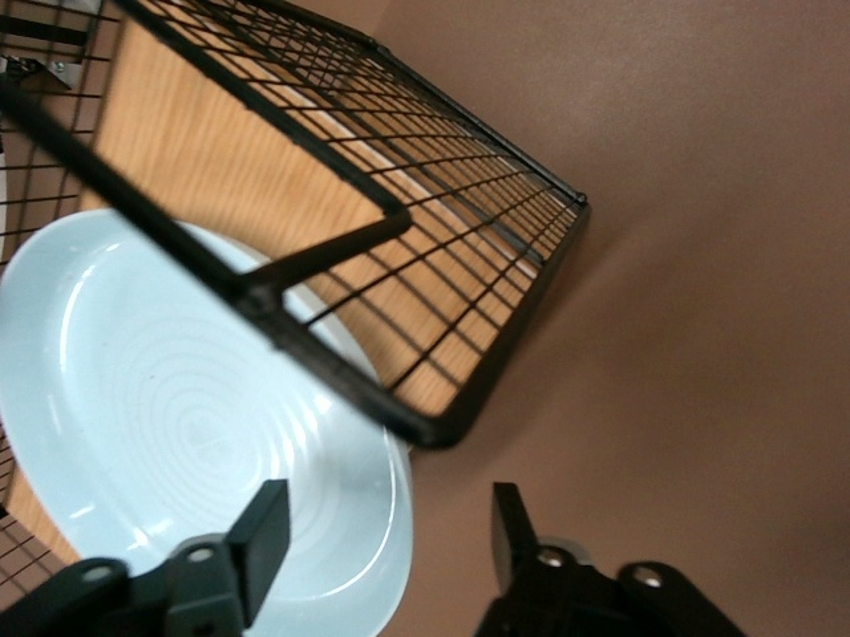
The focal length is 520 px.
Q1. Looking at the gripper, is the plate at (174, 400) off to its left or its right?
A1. Left

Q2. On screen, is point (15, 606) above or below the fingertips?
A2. Below

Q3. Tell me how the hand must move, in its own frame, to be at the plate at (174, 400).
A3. 88mm to the left / 25mm up / 39mm forward

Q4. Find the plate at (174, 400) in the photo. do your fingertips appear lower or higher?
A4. Lower

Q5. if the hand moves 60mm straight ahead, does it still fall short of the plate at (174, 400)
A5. No

